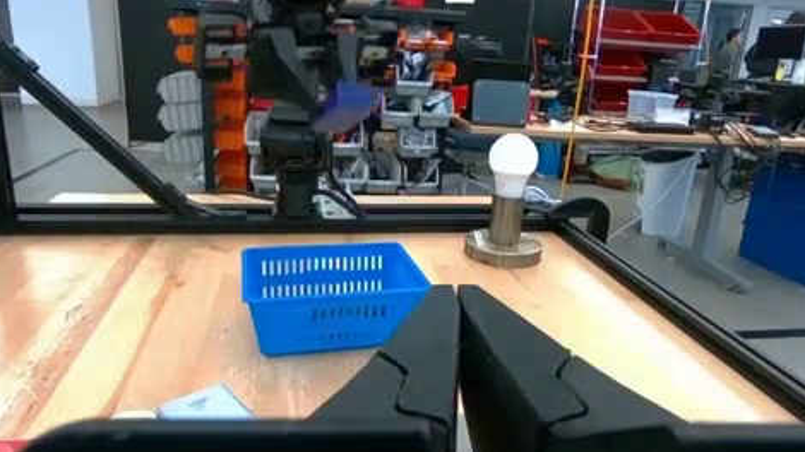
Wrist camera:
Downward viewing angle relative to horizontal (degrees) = 20 degrees
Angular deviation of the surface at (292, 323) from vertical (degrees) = 7 degrees
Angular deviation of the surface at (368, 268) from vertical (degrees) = 20 degrees
